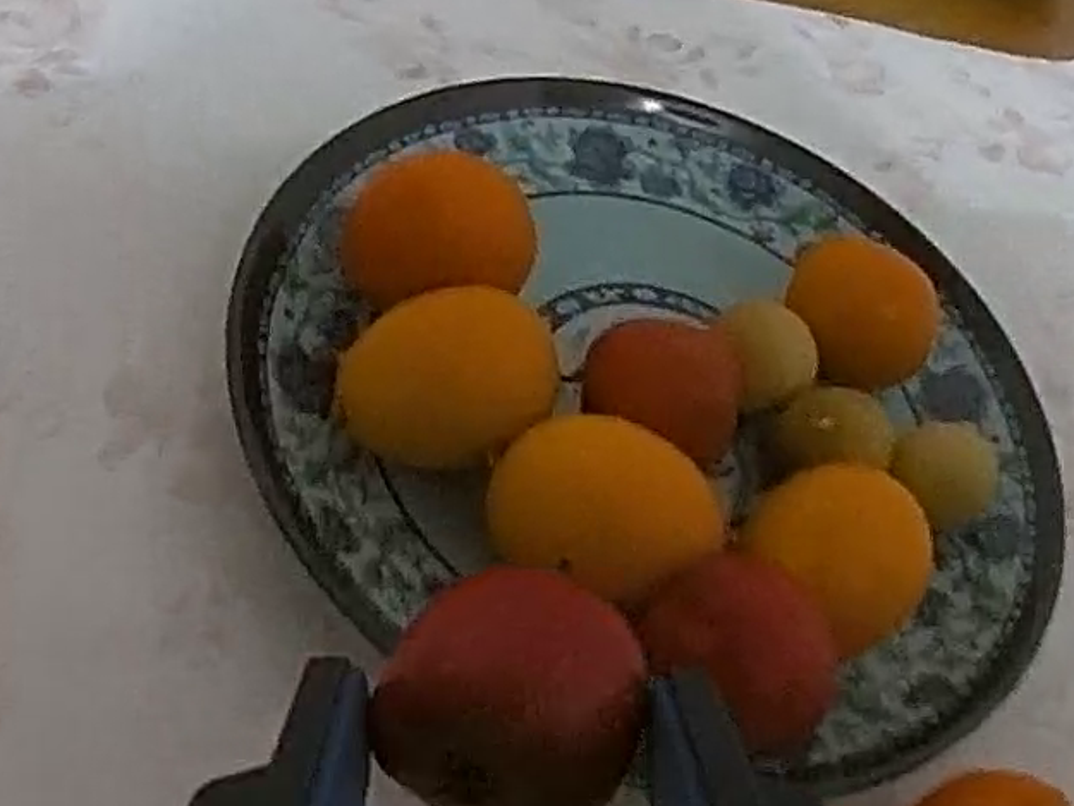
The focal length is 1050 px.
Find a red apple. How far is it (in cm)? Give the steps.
Pixel: (507, 708)
Edge pixels: (402, 636), (626, 771)
Span in pixels = √((626 - 402)² + (771 - 636)²) = 262 px
True span ≈ 3.0 cm
Distance = focal length · true span / span in pixels = 1050 · 3.0 / 262 = 12.0 cm
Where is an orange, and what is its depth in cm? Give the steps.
Pixel: (440, 220)
Edge pixels: (342, 236), (531, 213)
Span in pixels = √((531 - 342)² + (236 - 213)²) = 190 px
True span ≈ 3.5 cm
Distance = focal length · true span / span in pixels = 1050 · 3.5 / 190 = 19.3 cm
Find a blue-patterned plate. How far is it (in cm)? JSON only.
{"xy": [671, 205], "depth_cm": 25.0}
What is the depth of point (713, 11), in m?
0.34
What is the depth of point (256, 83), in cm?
25.9
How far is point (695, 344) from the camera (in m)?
0.19
